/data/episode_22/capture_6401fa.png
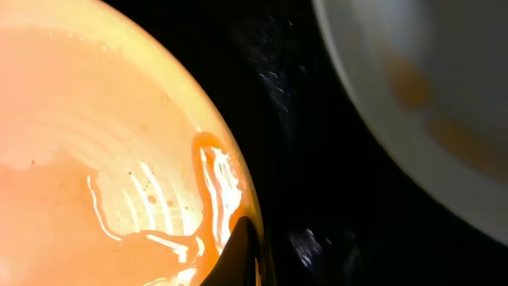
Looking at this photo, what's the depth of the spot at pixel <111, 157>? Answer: approximately 10.6 centimeters
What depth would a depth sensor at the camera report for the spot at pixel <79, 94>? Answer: approximately 10.4 centimeters
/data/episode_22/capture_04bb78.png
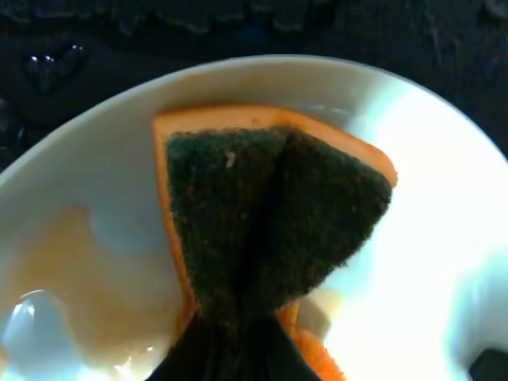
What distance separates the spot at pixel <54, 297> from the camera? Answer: approximately 9.0 centimeters
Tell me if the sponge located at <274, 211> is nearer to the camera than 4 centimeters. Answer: no
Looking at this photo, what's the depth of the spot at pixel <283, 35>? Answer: approximately 9.8 centimeters
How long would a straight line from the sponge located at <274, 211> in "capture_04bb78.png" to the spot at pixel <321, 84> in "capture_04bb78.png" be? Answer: approximately 4.0 centimeters
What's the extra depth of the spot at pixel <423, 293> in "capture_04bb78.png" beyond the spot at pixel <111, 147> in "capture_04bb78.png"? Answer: approximately 3.5 centimeters
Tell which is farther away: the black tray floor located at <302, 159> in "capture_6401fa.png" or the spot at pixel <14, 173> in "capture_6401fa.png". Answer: the spot at pixel <14, 173> in "capture_6401fa.png"
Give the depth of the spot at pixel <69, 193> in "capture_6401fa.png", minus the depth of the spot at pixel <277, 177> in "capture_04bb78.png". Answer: 3.4 centimeters
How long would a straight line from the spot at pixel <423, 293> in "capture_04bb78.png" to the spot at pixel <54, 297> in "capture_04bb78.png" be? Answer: approximately 11.6 centimeters
